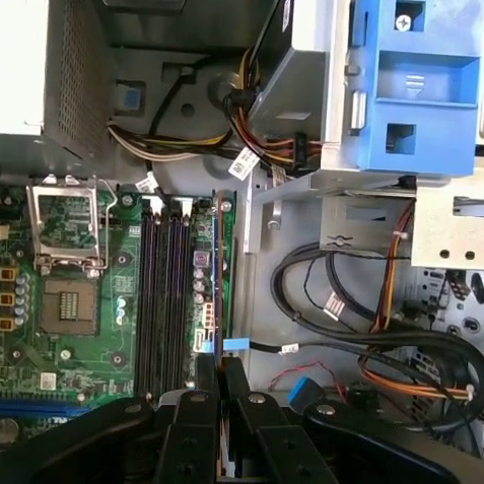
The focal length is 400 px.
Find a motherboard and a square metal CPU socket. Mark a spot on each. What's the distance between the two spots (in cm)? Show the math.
Motherboard: at (120, 333), depth: about 30.0 cm
Square metal CPU socket: at (69, 301), depth: about 29.6 cm
Difference in the image plane: about 4.4 cm
Depth difference = 30.0 - 29.6 = 0.4 cm
Total distance = sqrt(difference in the image plane^2 + depth difference^2) = sqrt(4.4^2 + 0.4^2) = 4.4 cm
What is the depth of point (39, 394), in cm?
30.1
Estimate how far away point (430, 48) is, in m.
0.14
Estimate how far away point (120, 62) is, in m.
0.30
